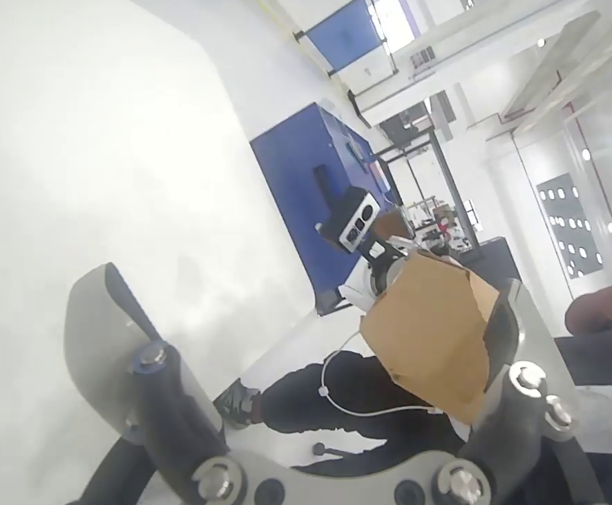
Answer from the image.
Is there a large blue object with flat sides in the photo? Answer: Yes, a large blue object with flat sides is in view.
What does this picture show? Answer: A tilted view from a gripper in a bright indoor space shows a brown cardboard piece near the jaws, a person's dark-clothed leg, a blue cabinet-like object and a large white surface.
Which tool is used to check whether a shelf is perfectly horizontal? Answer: A spirit level is used to check that a shelf is horizontal.
Does the surface at <418, 101> appear deeper in the image than the surface at <534, 445>? Answer: Yes
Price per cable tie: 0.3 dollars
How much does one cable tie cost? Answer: One cable tie costs 0.3 dollars.
what is distance of the surface at <508, 208> to the camera
In feet, please. Digits only. Answer: 21.0
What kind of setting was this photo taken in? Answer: It was taken indoors, in a bright workshop-like room with white walls.
What's the range from the camera to the carton at <431, 330>? In feet, please. Digits only. Answer: 0.6
Estimate depth: the surface at <380, 132>. In feet, please. Digits only. Answer: 22.2
